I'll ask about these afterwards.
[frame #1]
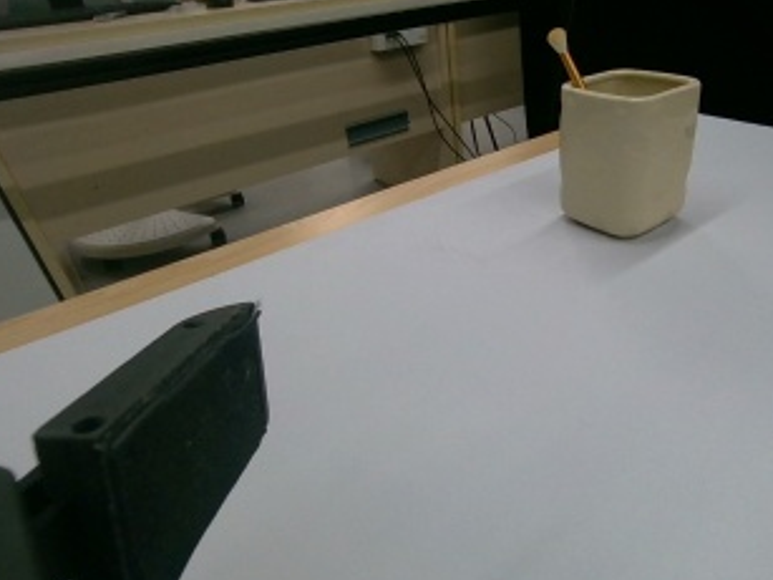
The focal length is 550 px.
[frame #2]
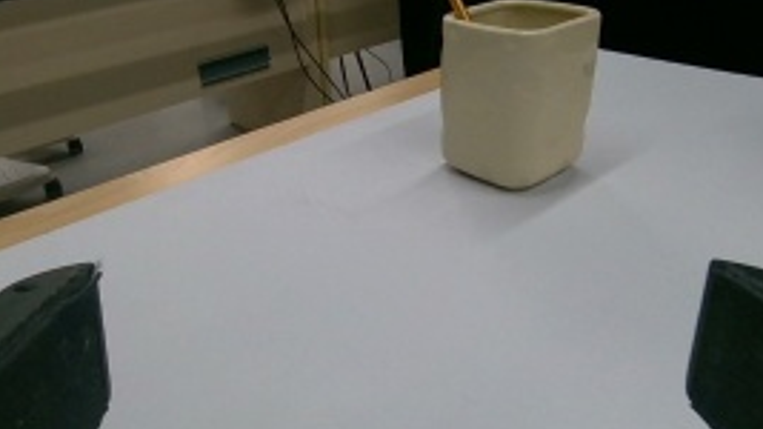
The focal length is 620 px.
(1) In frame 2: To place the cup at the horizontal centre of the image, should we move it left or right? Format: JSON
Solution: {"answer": "left"}
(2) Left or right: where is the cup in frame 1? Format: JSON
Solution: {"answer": "right"}
